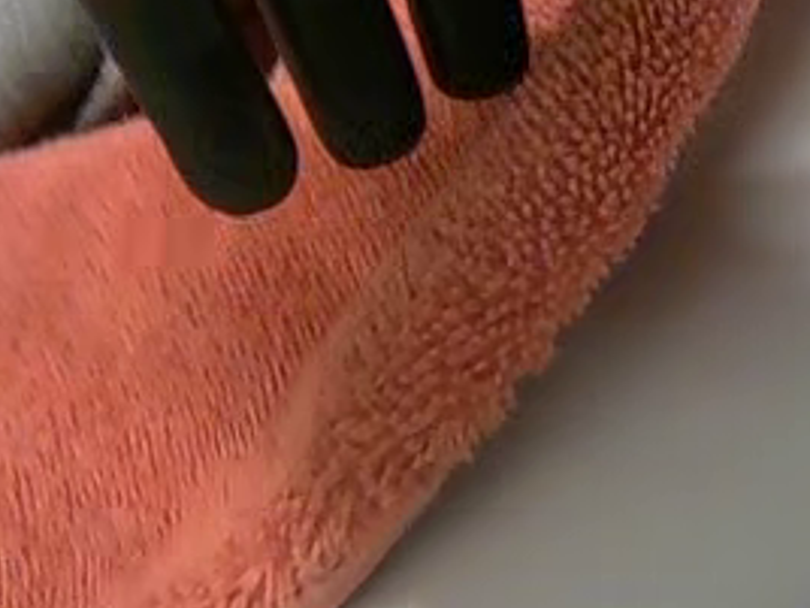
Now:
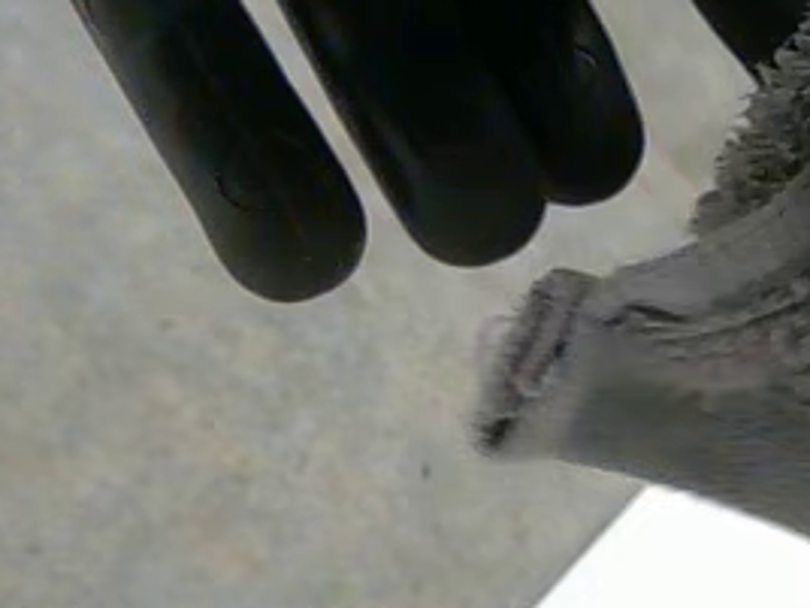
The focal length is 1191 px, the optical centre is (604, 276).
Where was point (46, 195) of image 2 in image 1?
out of view
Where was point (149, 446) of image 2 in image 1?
out of view
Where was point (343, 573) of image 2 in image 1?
out of view
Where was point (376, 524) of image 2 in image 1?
out of view
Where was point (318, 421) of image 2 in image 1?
out of view
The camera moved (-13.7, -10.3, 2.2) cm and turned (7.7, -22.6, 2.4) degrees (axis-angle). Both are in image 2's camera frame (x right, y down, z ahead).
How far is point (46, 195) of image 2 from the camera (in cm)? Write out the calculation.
Match in image 1: out of view, so can't triangulate
Depth by eye ≈ 58.4 cm
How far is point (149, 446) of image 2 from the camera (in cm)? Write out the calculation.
Match in image 1: out of view, so can't triangulate
Depth by eye ≈ 60.6 cm
